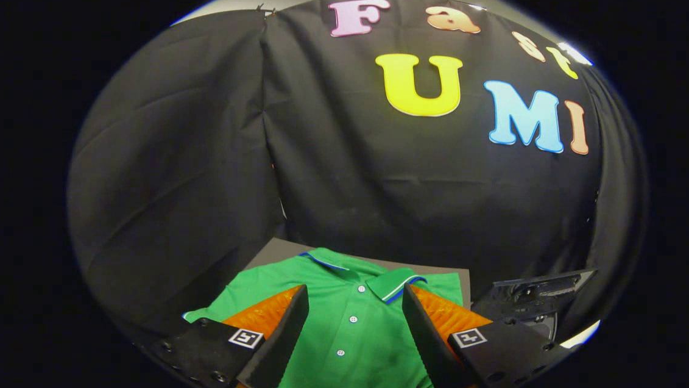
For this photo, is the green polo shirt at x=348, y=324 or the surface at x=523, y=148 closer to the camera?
the green polo shirt at x=348, y=324
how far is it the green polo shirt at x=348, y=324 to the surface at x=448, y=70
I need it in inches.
34.5 inches
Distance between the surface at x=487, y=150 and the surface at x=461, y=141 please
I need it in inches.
4.4 inches
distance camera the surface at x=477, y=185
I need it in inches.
25.7 inches
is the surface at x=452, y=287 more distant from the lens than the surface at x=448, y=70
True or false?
false
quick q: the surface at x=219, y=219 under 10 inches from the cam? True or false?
false
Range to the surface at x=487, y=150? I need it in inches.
23.5 inches
